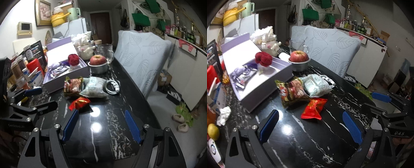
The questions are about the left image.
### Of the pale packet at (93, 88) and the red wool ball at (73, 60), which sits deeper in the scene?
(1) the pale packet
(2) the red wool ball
(2) the red wool ball

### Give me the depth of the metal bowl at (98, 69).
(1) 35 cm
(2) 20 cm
(1) 35 cm

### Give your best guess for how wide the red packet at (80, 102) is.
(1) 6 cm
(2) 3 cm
(2) 3 cm

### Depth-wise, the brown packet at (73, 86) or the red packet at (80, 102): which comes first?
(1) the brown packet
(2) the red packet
(2) the red packet

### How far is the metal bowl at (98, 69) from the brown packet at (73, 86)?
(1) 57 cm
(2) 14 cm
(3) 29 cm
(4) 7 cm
(2) 14 cm

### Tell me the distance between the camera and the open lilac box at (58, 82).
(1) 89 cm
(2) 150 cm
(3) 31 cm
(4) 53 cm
(3) 31 cm

